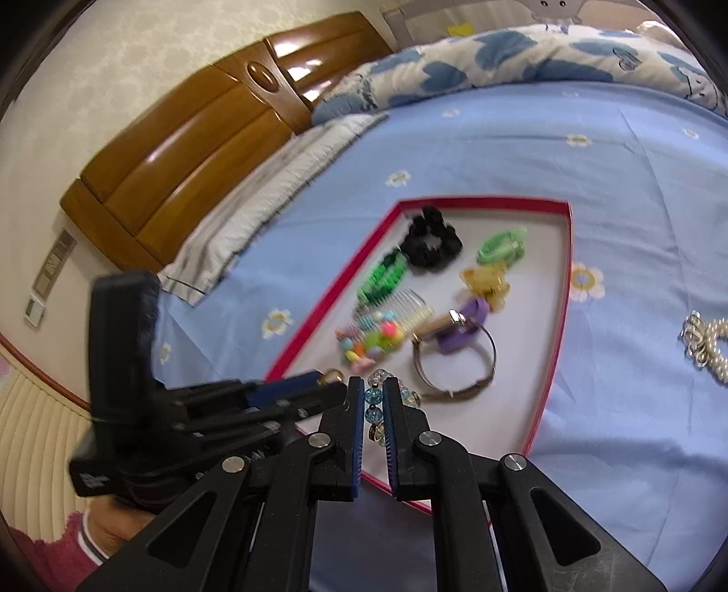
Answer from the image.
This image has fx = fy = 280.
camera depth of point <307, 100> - 0.92 m
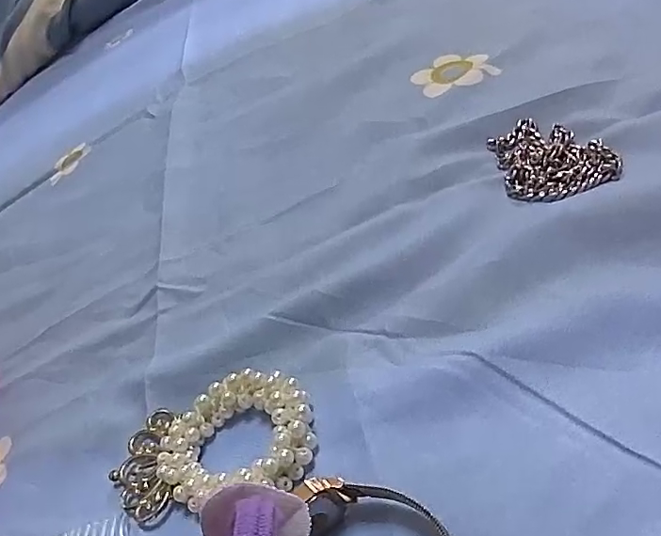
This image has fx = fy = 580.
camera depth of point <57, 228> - 0.39 m
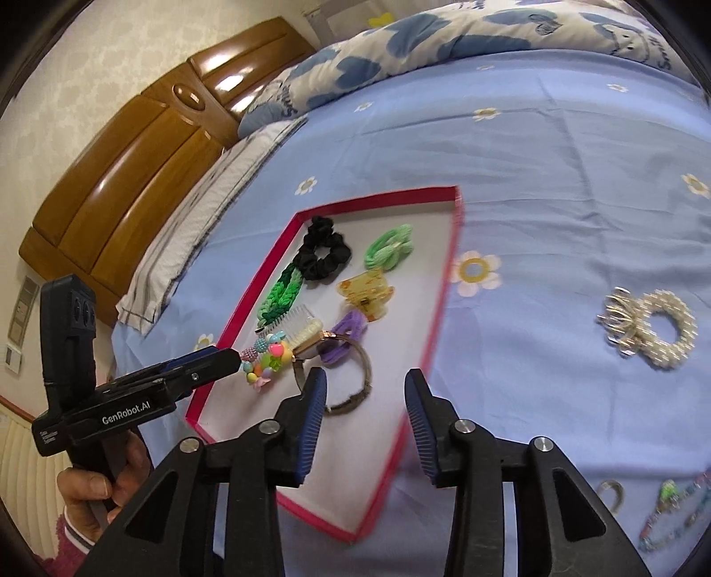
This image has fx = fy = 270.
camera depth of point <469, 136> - 0.30 m
